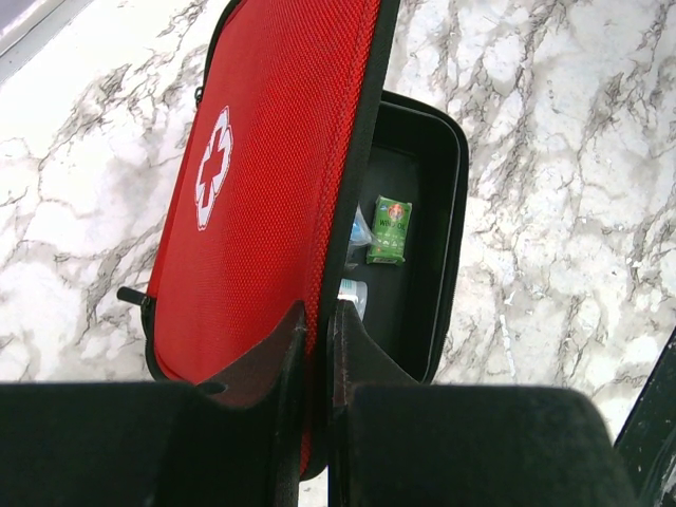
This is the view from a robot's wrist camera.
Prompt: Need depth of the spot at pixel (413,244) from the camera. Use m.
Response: 0.405 meters.

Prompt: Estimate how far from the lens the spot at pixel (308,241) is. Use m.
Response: 0.137 meters.

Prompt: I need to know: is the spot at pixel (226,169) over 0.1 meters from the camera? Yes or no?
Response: Yes.

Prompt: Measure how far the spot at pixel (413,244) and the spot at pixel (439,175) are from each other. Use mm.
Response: 70 millimeters.

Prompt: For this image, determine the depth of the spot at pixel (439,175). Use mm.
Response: 389 millimeters.

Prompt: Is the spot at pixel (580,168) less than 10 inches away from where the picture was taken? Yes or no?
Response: No.

